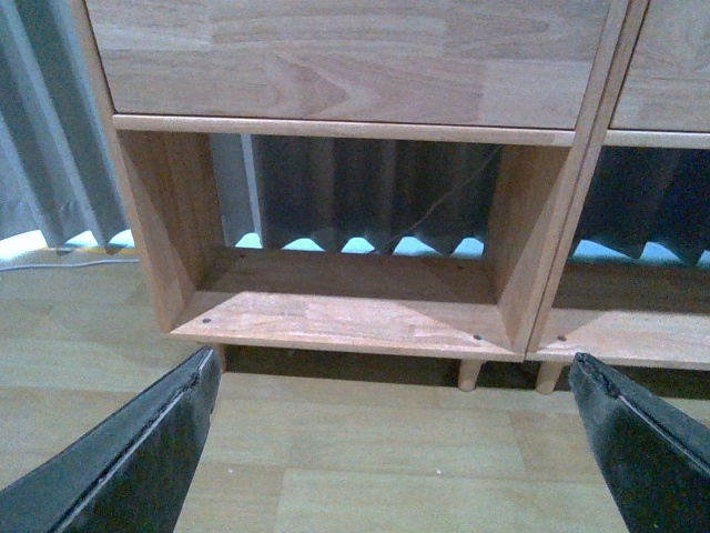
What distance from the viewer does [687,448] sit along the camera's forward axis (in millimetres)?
71

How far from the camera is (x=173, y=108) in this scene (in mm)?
498

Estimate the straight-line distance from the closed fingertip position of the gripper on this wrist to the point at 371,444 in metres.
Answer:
0.646

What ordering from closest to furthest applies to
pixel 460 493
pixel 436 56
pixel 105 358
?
pixel 436 56 → pixel 460 493 → pixel 105 358

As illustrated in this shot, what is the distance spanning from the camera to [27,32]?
82.7cm

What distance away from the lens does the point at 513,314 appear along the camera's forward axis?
27.02 inches

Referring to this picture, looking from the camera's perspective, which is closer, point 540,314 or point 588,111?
point 588,111

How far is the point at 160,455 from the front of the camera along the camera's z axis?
3.04 inches

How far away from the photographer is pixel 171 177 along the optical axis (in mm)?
686

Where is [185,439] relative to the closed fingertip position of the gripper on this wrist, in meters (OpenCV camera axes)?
(-0.042, 0.011, -0.016)

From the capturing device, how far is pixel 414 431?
2.362ft

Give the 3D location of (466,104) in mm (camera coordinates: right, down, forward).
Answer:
(121, -181, 476)

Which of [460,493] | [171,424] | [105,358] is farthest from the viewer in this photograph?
[105,358]

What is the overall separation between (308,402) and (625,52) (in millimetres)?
650

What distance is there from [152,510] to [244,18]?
487 millimetres

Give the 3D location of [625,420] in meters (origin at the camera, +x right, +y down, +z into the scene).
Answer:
(0.051, 0.028, 0.083)

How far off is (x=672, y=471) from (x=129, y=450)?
8.9cm

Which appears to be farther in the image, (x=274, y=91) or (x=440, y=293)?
(x=440, y=293)

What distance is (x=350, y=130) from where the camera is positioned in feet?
1.617

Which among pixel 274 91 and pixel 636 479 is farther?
pixel 274 91

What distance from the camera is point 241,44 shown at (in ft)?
1.515

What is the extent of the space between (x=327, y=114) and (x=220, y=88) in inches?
4.80

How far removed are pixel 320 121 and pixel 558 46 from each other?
0.258m

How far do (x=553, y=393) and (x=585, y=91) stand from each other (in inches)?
20.87

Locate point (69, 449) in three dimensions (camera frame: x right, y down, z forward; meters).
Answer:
(-0.045, 0.028, 0.070)

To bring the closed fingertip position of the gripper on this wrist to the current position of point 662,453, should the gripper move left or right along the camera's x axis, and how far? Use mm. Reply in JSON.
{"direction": "right", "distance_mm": 44}

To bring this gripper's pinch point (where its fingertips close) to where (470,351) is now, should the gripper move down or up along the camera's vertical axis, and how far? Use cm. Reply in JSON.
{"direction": "down", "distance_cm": 10.1}
